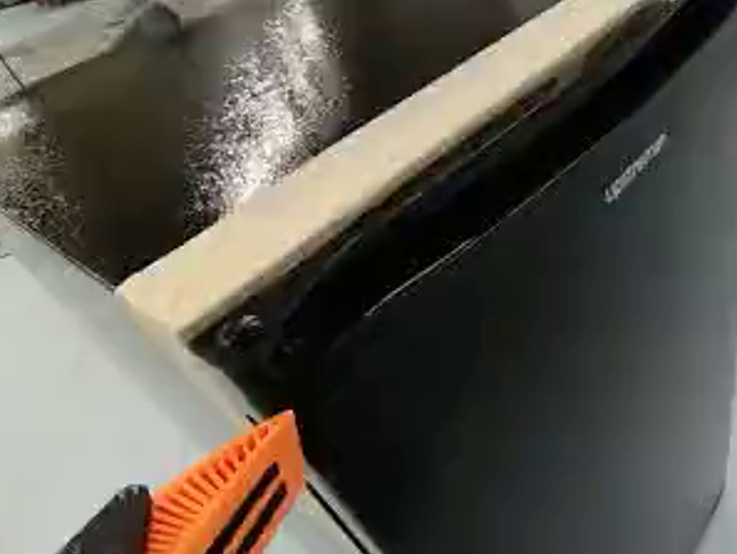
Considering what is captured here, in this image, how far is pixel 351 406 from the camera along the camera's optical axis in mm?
238

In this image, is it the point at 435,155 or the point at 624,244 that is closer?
the point at 435,155

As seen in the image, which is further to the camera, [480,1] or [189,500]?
[480,1]

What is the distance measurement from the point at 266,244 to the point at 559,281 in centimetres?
14.7

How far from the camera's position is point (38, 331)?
73.11 inches

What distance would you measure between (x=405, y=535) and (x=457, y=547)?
0.051 meters

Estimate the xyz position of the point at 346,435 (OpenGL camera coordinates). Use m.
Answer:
(-0.007, -0.062, -0.241)

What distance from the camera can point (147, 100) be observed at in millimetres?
433

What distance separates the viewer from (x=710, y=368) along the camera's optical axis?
1.816ft

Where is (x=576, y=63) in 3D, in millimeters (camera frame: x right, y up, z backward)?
(111, 117, -309)

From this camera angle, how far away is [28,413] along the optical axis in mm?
1591

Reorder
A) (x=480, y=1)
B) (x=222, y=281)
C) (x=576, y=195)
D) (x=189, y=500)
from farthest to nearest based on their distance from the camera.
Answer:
(x=480, y=1) → (x=576, y=195) → (x=222, y=281) → (x=189, y=500)

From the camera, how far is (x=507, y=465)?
0.326m

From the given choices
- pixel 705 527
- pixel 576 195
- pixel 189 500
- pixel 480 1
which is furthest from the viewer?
pixel 705 527

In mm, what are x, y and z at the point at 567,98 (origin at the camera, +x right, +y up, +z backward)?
(100, 92, -291)

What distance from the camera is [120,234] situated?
0.982 ft

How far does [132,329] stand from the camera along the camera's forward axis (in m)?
0.287

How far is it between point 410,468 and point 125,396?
1365 millimetres

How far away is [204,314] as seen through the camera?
0.230 meters

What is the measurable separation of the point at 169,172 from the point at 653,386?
1.220 ft

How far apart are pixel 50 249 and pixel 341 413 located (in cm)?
16.1

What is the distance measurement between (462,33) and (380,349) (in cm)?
23.1
